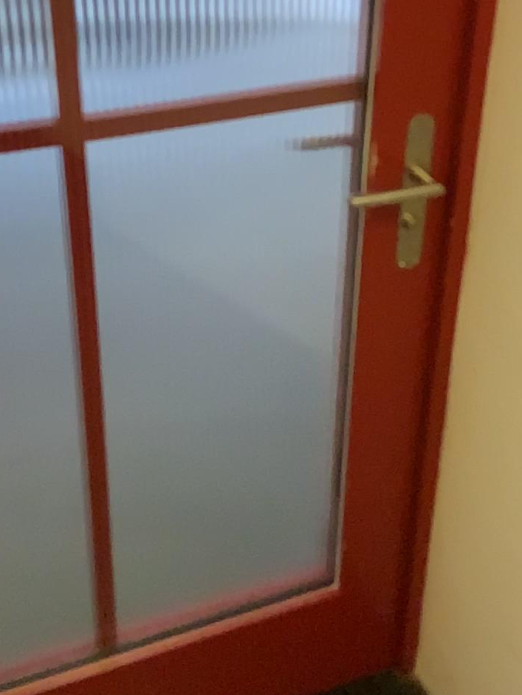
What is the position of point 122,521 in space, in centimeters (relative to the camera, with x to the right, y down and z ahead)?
(-28, 34, 238)

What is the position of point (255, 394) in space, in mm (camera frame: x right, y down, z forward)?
(-12, 108, 2758)

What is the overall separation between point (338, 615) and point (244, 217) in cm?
111

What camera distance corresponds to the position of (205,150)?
2736mm

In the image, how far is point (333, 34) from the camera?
2.25 meters

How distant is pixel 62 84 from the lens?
4.25 feet

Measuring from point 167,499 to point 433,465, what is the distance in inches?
31.4

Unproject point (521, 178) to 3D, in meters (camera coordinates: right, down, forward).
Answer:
(0.32, -0.21, 1.40)

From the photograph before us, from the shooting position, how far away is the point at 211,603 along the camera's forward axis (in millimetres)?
1960

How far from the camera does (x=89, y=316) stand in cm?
148

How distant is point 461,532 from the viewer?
177cm

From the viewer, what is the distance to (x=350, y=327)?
1676 mm

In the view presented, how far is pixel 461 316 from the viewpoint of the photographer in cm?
163

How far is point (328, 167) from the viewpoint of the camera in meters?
2.47
